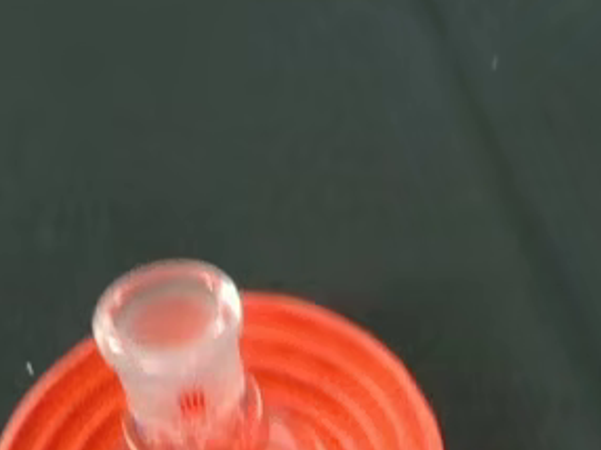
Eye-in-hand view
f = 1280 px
How far back from the lens is the spot @ [387, 436] (cm)? -> 25.7
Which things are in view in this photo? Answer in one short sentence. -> A clear glass vessel neck, a round ridged orange-red object and a dark surface are in view.
Camera-to-surface at [190, 205] range (cm)? -> 36.9
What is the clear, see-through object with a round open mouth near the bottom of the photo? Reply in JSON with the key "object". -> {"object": "glass vessel with an open neck"}
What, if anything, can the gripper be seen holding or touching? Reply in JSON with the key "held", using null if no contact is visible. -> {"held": null}
Can you tell how far the surface at [364, 45] is from the camera (cm)? -> 40.2
What's the straight distance from the spot @ [387, 436] over to the surface at [118, 152] (cm)? -> 16.1
